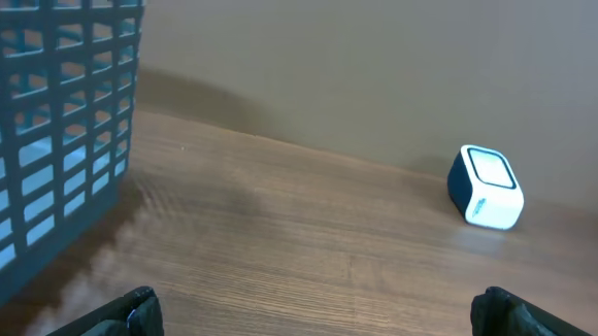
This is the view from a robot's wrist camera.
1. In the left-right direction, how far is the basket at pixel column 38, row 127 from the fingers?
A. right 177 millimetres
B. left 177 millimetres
B
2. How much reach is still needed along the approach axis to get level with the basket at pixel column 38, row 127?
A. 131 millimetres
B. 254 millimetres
A
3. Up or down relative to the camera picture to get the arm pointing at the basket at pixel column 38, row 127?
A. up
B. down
A
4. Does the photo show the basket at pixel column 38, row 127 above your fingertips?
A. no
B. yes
B
